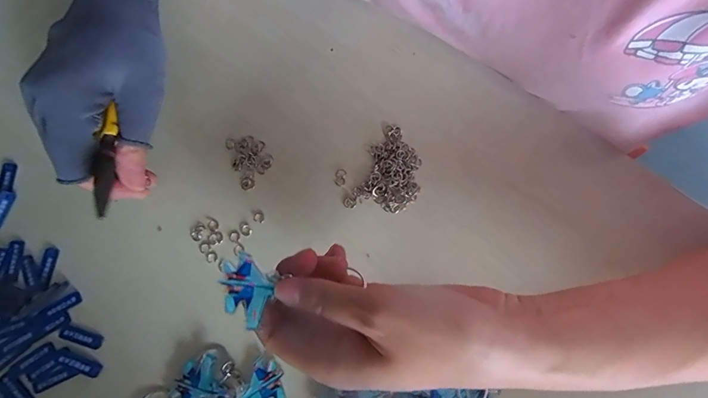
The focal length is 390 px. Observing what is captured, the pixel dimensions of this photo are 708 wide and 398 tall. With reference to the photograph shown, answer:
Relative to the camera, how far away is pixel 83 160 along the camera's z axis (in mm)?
218

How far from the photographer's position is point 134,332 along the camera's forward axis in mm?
268

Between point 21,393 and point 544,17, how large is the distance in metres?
0.39

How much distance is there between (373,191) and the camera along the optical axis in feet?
0.91

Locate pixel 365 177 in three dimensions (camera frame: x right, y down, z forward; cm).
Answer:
(0.8, -1.6, 28.2)

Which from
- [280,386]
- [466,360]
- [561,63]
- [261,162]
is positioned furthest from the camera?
[261,162]

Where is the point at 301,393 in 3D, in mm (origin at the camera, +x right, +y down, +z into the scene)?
(-34, 127, 254)

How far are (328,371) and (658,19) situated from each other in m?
0.21

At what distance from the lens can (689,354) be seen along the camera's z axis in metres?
0.17

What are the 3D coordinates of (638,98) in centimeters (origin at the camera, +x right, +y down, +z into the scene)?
(14.9, -5.3, 20.4)

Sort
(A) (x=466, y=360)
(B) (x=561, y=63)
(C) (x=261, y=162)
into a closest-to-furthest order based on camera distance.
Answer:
(A) (x=466, y=360) → (B) (x=561, y=63) → (C) (x=261, y=162)

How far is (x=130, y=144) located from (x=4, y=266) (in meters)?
0.14

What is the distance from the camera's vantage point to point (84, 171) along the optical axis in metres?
0.22

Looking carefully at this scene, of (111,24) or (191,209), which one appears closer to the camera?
(111,24)

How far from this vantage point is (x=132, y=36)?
0.739ft

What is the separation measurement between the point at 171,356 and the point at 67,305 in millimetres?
81

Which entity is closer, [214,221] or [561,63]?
[561,63]

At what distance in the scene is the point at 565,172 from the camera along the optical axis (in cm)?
28.5

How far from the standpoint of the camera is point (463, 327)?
16.1cm

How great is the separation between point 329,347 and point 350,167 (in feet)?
0.46

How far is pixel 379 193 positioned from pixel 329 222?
0.04m

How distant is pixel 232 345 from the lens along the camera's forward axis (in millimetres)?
263

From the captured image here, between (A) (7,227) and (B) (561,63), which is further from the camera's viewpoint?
(A) (7,227)
